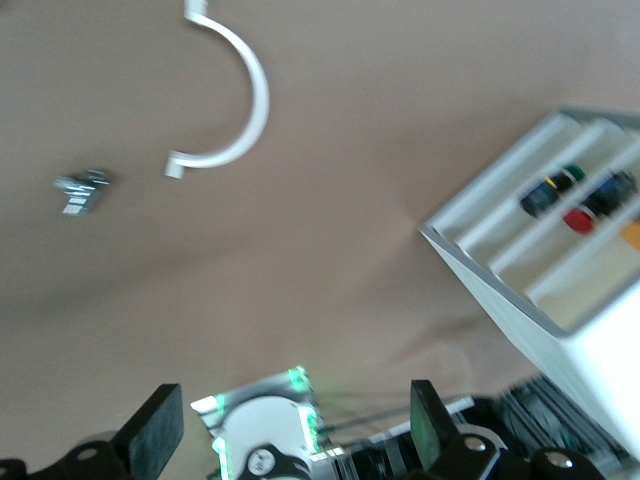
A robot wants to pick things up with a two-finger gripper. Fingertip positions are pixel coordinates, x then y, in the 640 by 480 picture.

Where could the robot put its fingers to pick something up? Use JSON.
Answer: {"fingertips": [[53, 173], [104, 203]]}

